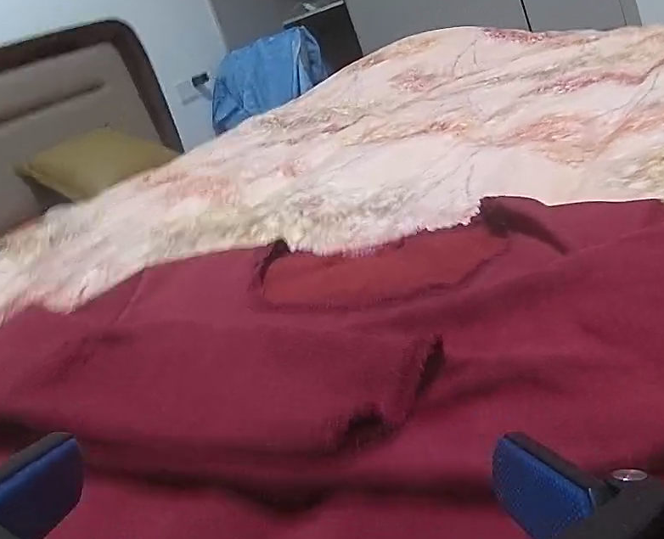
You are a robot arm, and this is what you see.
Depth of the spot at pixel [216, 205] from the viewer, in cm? Around 72.4 centimeters.
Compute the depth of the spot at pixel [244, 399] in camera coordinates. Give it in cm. Estimated at 27.3 centimeters.
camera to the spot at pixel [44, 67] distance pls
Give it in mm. 1894 millimeters or so.
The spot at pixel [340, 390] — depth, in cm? It's roughly 25.1 centimeters from the lens.
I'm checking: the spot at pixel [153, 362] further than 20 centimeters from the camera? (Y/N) Y
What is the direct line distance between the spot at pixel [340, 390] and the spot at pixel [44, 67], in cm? Straight line: 203.0 centimeters.
